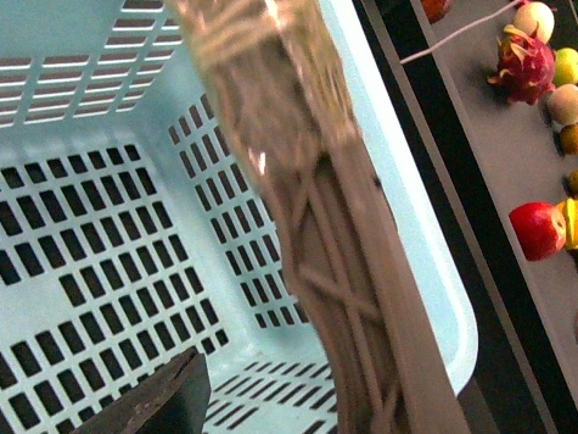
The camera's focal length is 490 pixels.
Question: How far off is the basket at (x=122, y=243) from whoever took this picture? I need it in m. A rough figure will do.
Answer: 0.34 m

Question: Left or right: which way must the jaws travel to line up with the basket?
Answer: Left

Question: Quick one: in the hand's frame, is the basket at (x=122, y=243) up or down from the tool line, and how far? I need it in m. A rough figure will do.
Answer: Down 0.08 m

